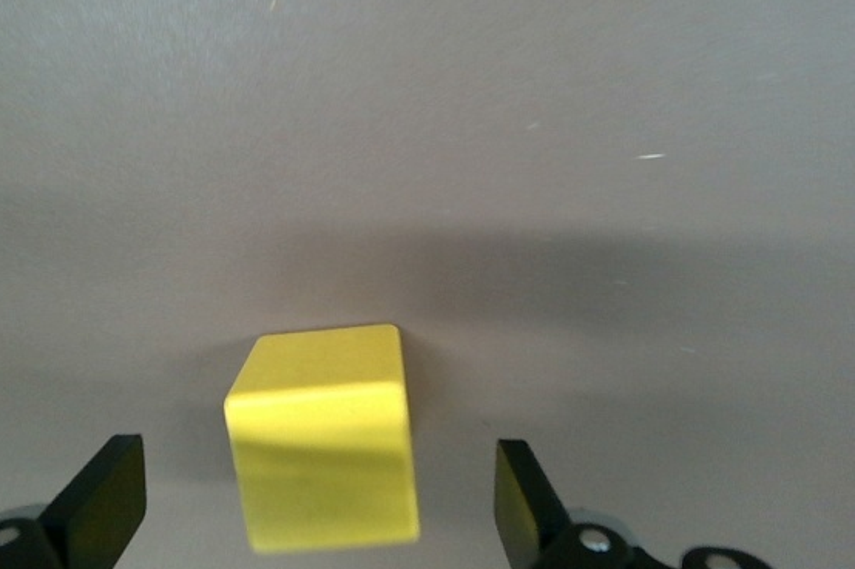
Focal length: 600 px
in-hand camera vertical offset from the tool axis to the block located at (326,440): 9 mm up
